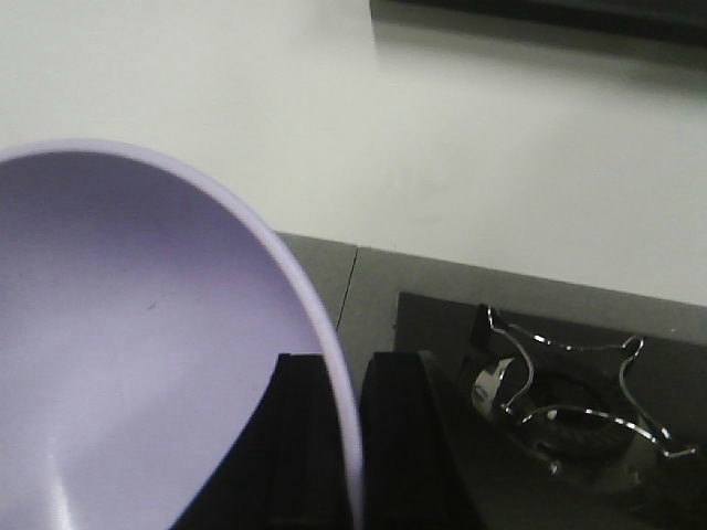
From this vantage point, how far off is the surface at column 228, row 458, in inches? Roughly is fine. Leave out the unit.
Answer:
3
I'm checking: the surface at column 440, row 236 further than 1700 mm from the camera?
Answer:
no
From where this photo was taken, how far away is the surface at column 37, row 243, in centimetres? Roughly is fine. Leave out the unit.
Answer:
15
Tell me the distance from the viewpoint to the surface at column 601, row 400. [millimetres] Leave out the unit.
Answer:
460
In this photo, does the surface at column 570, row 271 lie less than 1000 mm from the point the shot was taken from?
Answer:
yes
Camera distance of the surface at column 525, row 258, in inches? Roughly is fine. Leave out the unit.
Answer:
28
